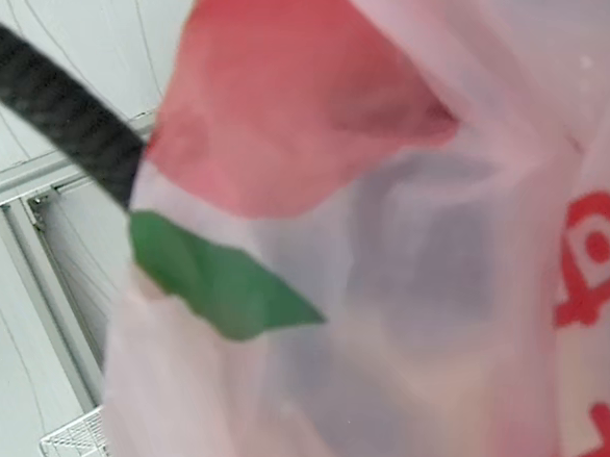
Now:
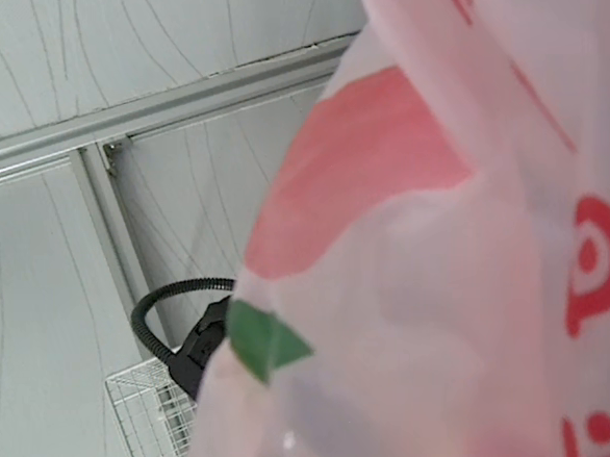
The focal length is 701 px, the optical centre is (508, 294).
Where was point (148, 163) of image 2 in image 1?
[79, 215]
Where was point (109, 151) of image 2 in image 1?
[35, 205]
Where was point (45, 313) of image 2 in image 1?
out of view
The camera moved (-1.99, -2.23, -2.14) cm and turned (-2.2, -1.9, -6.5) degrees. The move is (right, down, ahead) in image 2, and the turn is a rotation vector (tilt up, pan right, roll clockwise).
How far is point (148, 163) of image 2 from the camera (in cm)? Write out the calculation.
Match in image 1: (79, 215)
Lens distortion: small, but non-square pixels can throw off triangulation
Estimated depth ≈ 76.2 cm
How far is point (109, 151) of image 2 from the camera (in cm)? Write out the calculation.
Match in image 1: (35, 205)
Lens distortion: small, but non-square pixels can throw off triangulation
Estimated depth ≈ 75.4 cm
